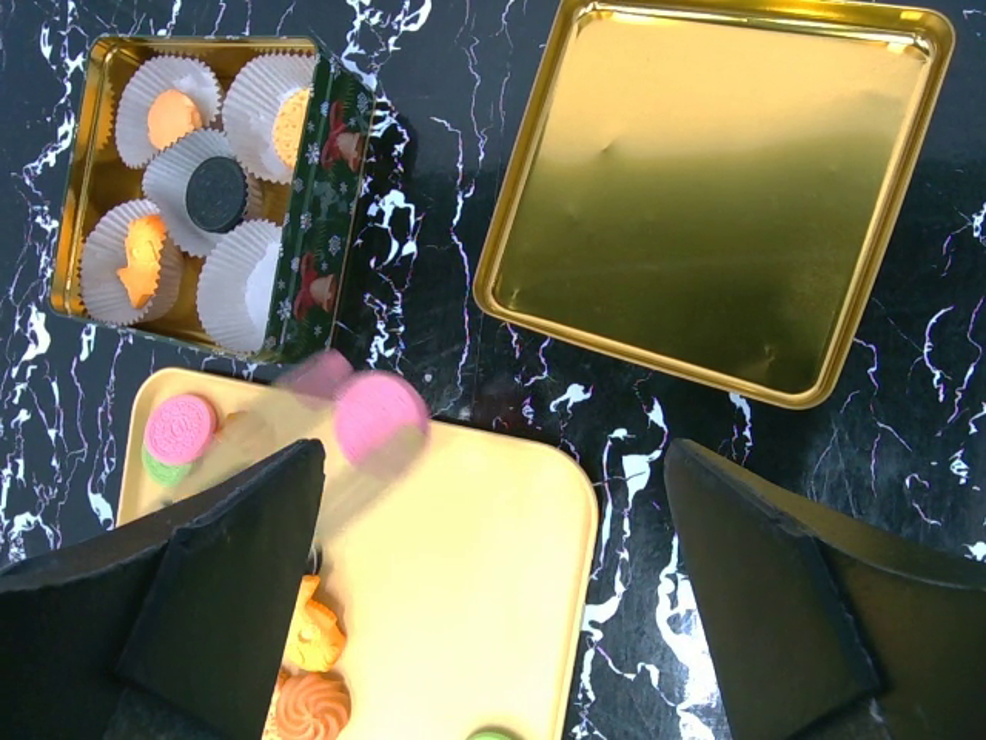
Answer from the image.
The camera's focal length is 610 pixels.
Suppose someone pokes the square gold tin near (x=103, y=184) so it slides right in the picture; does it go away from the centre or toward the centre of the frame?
toward the centre

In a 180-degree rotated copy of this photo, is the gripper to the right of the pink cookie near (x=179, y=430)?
no

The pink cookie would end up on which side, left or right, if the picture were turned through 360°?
left

